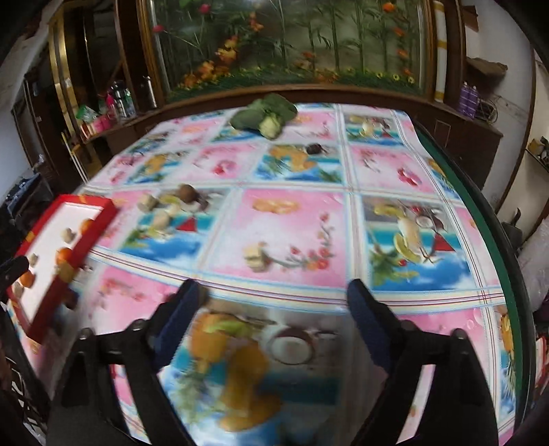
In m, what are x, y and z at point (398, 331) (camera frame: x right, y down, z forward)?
(0.050, 0.042, 0.065)

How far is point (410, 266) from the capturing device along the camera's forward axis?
16.3 cm

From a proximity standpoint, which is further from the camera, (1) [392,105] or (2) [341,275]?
(1) [392,105]

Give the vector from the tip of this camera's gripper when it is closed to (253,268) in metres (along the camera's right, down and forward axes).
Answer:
(-0.018, 0.001, 0.056)

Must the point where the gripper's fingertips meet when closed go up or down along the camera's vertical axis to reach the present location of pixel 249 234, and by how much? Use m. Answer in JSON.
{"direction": "up", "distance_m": 0.028}

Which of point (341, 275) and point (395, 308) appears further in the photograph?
point (341, 275)

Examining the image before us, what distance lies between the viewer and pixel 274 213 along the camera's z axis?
0.761 ft

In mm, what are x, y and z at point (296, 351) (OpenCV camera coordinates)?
(18, 88, 129)

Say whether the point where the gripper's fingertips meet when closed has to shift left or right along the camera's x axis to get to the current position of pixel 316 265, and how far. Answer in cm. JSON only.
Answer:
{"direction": "right", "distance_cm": 3.8}

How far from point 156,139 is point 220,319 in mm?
555

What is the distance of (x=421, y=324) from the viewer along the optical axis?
12.3cm

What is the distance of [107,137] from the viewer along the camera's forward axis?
1.22m

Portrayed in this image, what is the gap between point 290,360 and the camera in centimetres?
12.5

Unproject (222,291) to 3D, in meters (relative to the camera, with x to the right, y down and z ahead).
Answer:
(-0.042, 0.056, 0.171)

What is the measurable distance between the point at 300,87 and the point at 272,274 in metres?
1.15

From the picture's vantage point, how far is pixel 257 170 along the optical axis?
0.993ft

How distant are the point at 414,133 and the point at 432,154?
8.2 cm

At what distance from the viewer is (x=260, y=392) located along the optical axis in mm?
109

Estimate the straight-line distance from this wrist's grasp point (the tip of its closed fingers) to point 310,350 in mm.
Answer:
57

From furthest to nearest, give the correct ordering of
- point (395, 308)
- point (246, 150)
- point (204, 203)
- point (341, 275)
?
point (246, 150)
point (204, 203)
point (341, 275)
point (395, 308)

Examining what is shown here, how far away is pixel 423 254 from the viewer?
0.17 metres

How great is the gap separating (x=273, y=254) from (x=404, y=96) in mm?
1265

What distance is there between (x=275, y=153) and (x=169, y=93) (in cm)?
140.3

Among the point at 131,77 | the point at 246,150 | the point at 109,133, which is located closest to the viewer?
the point at 246,150

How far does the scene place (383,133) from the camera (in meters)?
0.37

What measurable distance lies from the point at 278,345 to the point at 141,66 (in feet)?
6.20

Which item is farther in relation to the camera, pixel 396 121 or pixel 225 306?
pixel 396 121
